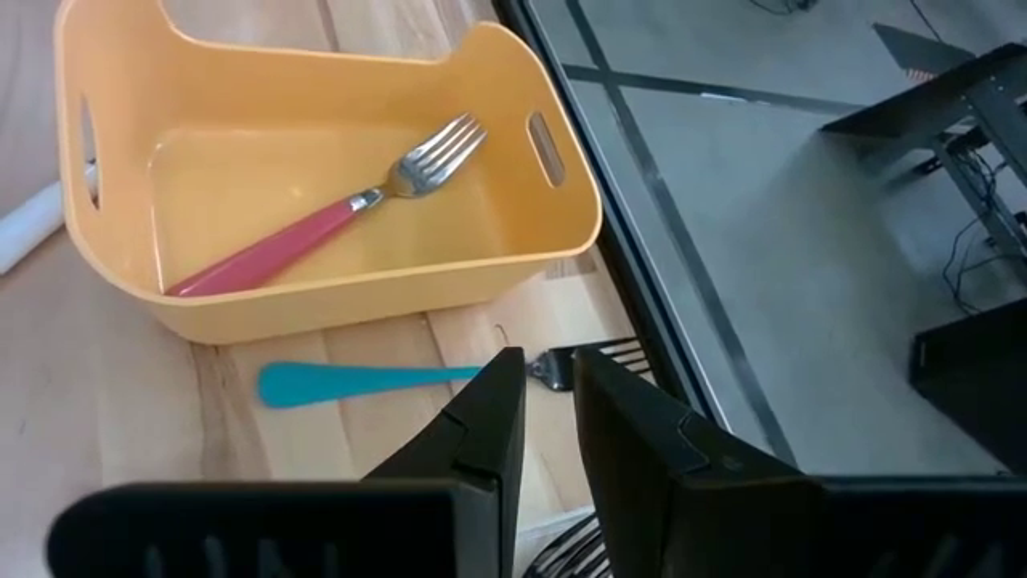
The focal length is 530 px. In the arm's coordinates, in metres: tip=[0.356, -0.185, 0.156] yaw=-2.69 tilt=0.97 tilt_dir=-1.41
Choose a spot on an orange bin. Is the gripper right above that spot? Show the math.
Orange bin: at (97, 257)
Where the gripper would land: (399, 497)
Error right in the image ≈ -0.114 m
Error up in the image ≈ 0.046 m
Image right, in the arm's axes = (cos(yaw), sin(yaw)) = (cos(-2.69), sin(-2.69)) = (-0.900, -0.436)
Image up, in the arm's axes = (-sin(yaw), cos(yaw)) = (0.436, -0.900)
Move = error right × image right + error up × image up = -0.114 × (-0.900, -0.436) + 0.046 × (0.436, -0.900) = (0.123, 0.008) m
Goal = tip + move = (0.356, -0.185) + (0.123, 0.008) = (0.479, -0.177) m
Length of the move = √(0.123² + 0.008²) = 0.123 m
Lined up (within 0.02 m)? 0.123 ≥ 0.02, so no
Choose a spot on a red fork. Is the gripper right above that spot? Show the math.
Red fork: at (321, 217)
Where the gripper would land: (399, 497)
Error right in the image ≈ -0.057 m
Error up in the image ≈ 0.125 m
Image right, in the arm's axes = (cos(yaw), sin(yaw)) = (cos(-2.69), sin(-2.69)) = (-0.900, -0.436)
Image up, in the arm's axes = (-sin(yaw), cos(yaw)) = (0.436, -0.900)
Move = error right × image right + error up × image up = -0.057 × (-0.900, -0.436) + 0.125 × (0.436, -0.900) = (0.106, -0.088) m
Goal = tip + move = (0.356, -0.185) + (0.106, -0.088) = (0.462, -0.273) m
Length of the move = √(0.106² + (-0.088)²) = 0.138 m
Lined up (within 0.02 m)? 0.138 ≥ 0.02, so no
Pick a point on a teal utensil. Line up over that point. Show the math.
Teal utensil: at (361, 382)
Where the gripper would land: (399, 497)
Error right in the image ≈ -0.024 m
Error up in the image ≈ 0.048 m
Image right, in the arm's axes = (cos(yaw), sin(yaw)) = (cos(-2.69), sin(-2.69)) = (-0.900, -0.436)
Image up, in the arm's axes = (-sin(yaw), cos(yaw)) = (0.436, -0.900)
Move = error right × image right + error up × image up = -0.024 × (-0.900, -0.436) + 0.048 × (0.436, -0.900) = (0.043, -0.033) m
Goal = tip + move = (0.356, -0.185) + (0.043, -0.033) = (0.399, -0.218) m
Length of the move = √(0.043² + (-0.033)²) = 0.054 m
Lined up before moving (within 0.02 m)? 0.054 ≥ 0.02, so no
